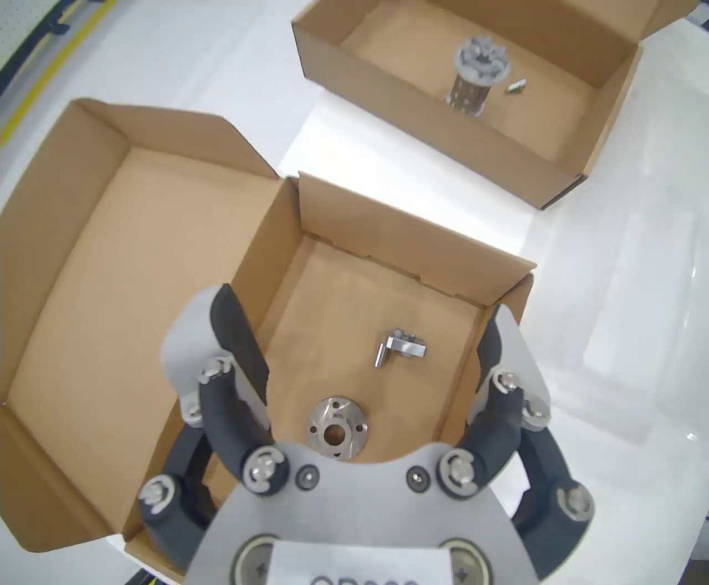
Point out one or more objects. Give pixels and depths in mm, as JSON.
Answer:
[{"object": "small bracket", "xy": [402, 346], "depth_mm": 243}, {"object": "round metal flange", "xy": [338, 428], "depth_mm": 247}]

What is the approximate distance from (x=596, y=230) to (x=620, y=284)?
0.205 feet

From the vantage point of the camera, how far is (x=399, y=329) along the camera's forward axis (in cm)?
25.3

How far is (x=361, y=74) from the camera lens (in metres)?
0.260

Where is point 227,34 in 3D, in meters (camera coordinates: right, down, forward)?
(-0.505, -1.070, 1.008)

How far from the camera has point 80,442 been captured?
19.4cm

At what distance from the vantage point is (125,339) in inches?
8.23

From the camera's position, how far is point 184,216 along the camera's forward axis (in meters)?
0.227

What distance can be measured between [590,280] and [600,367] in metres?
0.089

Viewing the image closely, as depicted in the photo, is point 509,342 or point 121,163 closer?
point 509,342

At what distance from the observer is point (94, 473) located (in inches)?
7.29

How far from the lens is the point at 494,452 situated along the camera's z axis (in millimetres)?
66

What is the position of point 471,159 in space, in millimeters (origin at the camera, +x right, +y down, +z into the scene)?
(127, -142, 273)

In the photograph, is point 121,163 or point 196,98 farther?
point 196,98

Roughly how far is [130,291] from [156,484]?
208mm

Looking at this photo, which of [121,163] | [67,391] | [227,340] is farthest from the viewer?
[121,163]

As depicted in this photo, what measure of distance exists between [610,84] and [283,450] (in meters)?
0.459

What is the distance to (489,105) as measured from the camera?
29.2cm
